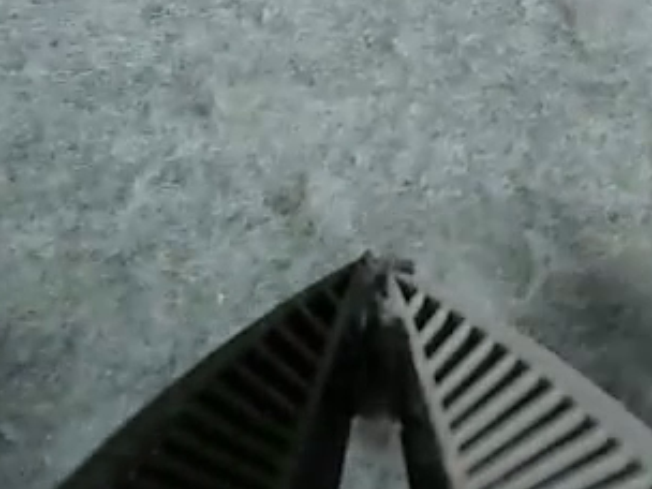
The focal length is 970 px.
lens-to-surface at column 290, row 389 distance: 0.111 m.
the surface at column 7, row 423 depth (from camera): 0.201 m.
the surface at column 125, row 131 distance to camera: 0.245 m.
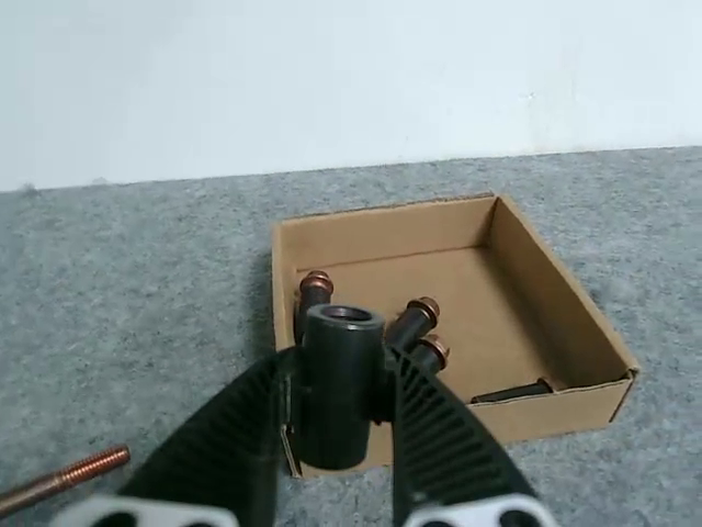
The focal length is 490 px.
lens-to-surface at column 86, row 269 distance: 0.343 m.
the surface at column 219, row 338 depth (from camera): 0.286 m.
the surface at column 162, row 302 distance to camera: 0.313 m.
